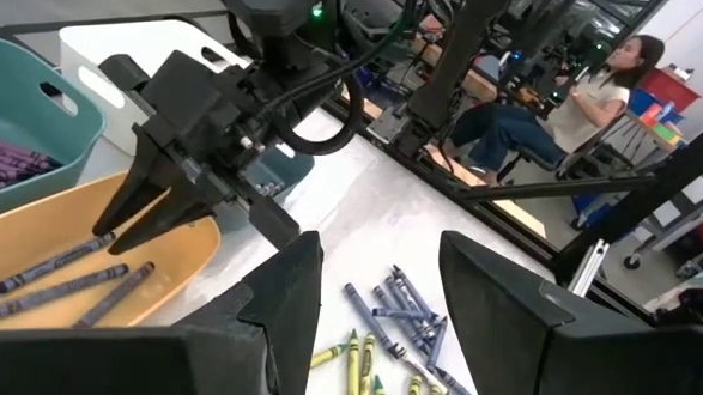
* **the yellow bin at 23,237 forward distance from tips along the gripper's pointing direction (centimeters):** 14
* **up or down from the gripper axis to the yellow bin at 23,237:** down
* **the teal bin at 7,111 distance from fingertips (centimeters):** 42
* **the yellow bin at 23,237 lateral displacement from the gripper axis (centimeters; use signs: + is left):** 23
